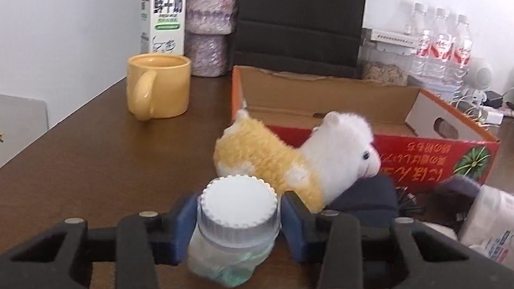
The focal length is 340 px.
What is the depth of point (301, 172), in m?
0.259
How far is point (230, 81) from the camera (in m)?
0.711
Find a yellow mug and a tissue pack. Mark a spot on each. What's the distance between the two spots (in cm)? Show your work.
Yellow mug: pixel (157, 91), depth ≈ 47.1 cm
Tissue pack: pixel (504, 231), depth ≈ 21.0 cm
Gap across the image ≈ 36.0 cm
Depth gap = 47.1 − 21.0 = 26.1 cm
Straight-line distance = √(gap across the image² + depth gap²) = √(36.0² + 26.1²) = 44.5 cm
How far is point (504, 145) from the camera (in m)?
0.520
